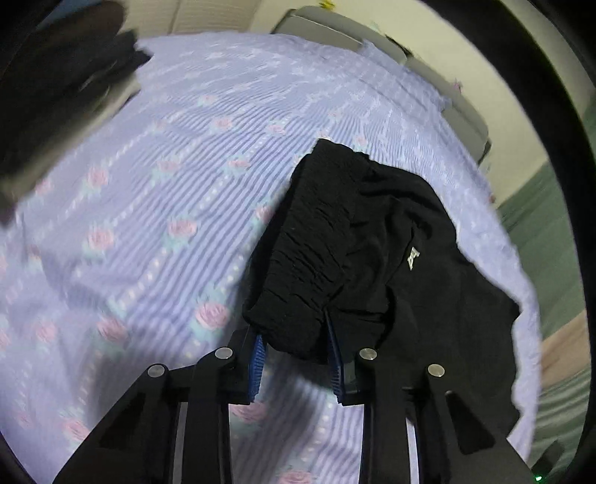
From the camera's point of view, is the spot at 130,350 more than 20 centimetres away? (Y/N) N.
